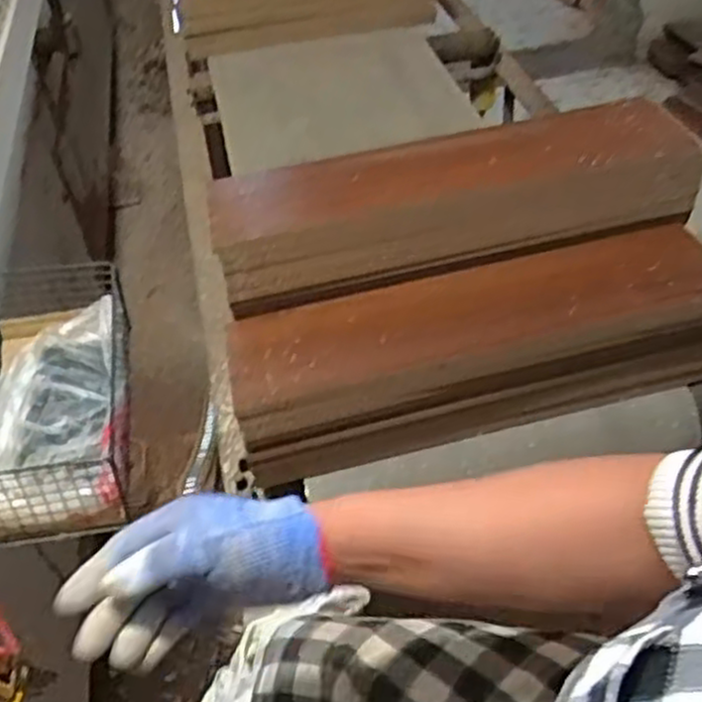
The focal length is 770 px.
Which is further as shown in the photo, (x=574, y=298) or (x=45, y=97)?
(x=45, y=97)

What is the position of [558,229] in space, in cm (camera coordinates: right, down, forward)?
(20.6, -12.0, 76.3)

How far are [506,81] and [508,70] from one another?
2.1 cm

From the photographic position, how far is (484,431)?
0.751m

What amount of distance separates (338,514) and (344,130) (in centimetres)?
105.2

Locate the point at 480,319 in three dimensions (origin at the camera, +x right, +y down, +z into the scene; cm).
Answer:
(12.1, -2.9, 71.7)

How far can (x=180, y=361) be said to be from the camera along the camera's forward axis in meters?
2.005

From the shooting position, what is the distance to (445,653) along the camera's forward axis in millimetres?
601

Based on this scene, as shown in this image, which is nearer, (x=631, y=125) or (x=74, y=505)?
(x=74, y=505)

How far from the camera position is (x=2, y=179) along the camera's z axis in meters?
1.506

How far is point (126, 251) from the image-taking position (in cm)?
230.6

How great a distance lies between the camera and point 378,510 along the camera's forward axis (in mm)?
448

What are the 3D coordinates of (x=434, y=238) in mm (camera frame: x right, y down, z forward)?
(81, -108, 741)

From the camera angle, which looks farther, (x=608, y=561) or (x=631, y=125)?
(x=631, y=125)

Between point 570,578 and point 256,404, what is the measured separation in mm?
311

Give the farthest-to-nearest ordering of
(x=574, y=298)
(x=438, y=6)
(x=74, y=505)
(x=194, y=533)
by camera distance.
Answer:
1. (x=438, y=6)
2. (x=574, y=298)
3. (x=74, y=505)
4. (x=194, y=533)

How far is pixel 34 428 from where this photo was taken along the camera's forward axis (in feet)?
2.247

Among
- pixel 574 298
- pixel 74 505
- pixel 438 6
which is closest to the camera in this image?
pixel 74 505

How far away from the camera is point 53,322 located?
797 mm

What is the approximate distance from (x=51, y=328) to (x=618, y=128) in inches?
23.94

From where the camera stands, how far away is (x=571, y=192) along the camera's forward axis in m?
0.728

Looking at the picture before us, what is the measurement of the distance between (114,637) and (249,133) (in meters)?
1.046

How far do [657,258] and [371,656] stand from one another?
0.470 metres
